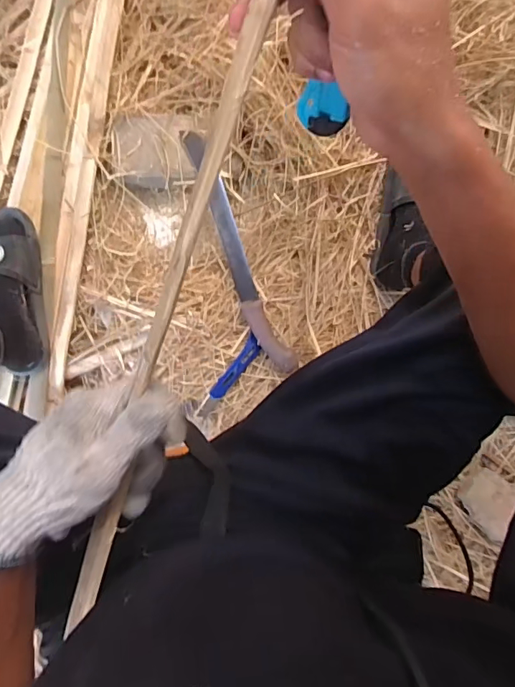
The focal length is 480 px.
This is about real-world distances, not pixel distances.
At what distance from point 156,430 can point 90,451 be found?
44mm

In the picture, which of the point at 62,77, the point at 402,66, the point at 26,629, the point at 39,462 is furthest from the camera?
the point at 62,77

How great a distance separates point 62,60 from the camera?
766 mm

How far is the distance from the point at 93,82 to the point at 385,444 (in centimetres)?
71.5

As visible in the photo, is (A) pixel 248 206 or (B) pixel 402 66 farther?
(A) pixel 248 206

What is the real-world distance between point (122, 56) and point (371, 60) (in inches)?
27.42

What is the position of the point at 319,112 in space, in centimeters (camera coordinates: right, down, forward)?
(3.8, -14.1, 29.4)

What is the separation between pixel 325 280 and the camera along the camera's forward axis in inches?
32.00

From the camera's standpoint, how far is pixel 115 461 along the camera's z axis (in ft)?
0.97

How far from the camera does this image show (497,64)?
2.488 feet

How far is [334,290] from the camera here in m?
0.82

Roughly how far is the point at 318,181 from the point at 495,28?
1.085ft

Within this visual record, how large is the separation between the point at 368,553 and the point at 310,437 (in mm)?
127

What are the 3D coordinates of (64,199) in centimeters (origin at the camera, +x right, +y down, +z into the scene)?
(-30.8, -23.0, 76.5)

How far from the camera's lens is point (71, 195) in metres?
0.77

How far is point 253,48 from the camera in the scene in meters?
0.23

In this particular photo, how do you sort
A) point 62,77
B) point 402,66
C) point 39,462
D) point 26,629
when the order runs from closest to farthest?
1. point 402,66
2. point 39,462
3. point 26,629
4. point 62,77

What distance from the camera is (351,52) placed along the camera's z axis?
21.5 cm

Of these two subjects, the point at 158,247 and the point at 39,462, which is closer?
the point at 39,462

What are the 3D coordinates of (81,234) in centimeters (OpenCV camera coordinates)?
(-28.3, -17.5, 77.2)

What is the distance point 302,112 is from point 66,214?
0.58m

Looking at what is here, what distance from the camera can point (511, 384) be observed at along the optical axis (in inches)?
12.92

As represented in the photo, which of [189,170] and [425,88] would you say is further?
[189,170]
